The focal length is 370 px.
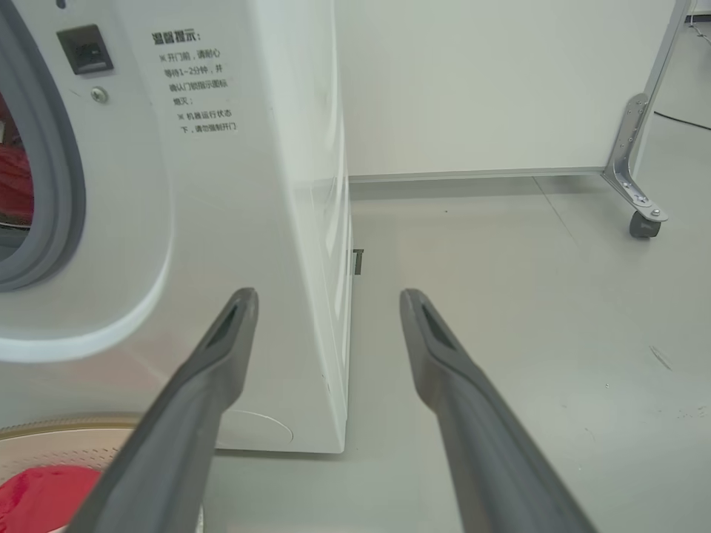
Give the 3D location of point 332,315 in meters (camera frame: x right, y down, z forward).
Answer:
(-0.022, 0.048, 0.353)

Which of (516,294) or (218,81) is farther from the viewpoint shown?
(516,294)

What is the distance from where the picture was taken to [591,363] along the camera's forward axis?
1.831 feet

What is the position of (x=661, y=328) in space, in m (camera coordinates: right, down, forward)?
(0.467, 0.095, 0.599)

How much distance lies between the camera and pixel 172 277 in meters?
0.236

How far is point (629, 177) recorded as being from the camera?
32.29 inches

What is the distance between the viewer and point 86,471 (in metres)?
0.375

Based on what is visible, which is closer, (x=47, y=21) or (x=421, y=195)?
(x=47, y=21)

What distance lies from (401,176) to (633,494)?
2.246 ft

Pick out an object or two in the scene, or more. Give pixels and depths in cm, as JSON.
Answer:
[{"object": "plain white wall panel", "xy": [492, 82], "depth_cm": 72.9}, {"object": "silver metal bracket leg", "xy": [627, 151], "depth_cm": 81.3}, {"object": "small dark caster wheel", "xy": [640, 223], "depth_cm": 75.4}]

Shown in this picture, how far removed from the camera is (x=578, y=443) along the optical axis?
47.0cm

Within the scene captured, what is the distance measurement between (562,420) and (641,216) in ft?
1.560

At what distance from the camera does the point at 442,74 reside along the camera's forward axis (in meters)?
0.722

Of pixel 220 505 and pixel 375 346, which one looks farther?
pixel 375 346

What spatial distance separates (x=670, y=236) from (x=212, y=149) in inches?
35.85

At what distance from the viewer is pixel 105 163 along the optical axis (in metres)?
0.201

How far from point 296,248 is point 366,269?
52.0 cm

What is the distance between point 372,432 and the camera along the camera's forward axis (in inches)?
19.05
